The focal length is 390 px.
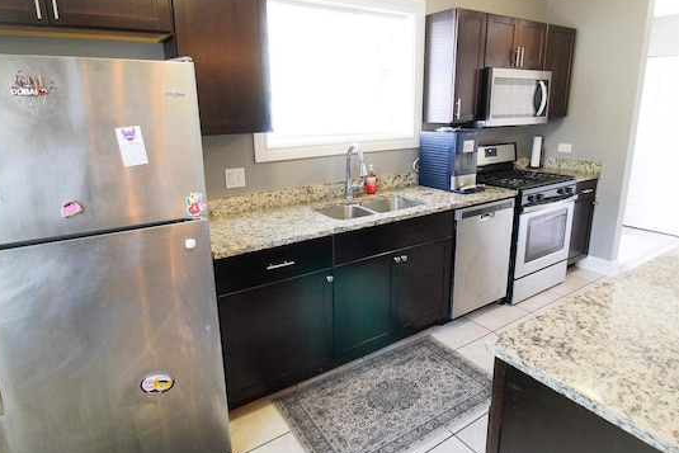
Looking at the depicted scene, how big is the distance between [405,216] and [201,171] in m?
1.26

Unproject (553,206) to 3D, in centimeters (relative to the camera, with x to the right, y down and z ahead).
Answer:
(172, -17, 320)

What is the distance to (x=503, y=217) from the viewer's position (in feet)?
9.45

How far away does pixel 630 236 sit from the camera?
4743 mm

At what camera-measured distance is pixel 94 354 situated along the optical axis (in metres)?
1.42

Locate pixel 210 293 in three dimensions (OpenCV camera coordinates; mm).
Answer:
(-532, 274, 1621)

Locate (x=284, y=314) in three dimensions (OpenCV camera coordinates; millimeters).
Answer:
(-281, 446, 2032)

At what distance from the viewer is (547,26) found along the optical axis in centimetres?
335

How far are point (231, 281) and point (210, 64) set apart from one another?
1.05 metres

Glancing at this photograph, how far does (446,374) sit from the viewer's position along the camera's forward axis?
2.36m

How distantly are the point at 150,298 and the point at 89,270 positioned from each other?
0.23 meters

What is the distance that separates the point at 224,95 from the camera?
194 centimetres

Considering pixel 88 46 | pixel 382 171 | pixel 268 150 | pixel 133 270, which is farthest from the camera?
pixel 382 171

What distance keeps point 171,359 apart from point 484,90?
282 centimetres

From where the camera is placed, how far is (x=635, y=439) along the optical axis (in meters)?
0.80

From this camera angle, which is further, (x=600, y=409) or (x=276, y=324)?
(x=276, y=324)

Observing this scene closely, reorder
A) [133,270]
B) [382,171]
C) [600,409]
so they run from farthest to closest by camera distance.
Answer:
[382,171] > [133,270] > [600,409]

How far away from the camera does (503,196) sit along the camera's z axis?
2.84 metres

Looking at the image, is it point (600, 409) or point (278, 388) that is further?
point (278, 388)

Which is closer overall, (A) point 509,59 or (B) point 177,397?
(B) point 177,397

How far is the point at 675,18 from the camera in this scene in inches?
169

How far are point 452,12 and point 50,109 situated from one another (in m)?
2.59

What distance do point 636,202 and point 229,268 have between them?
5.30 metres
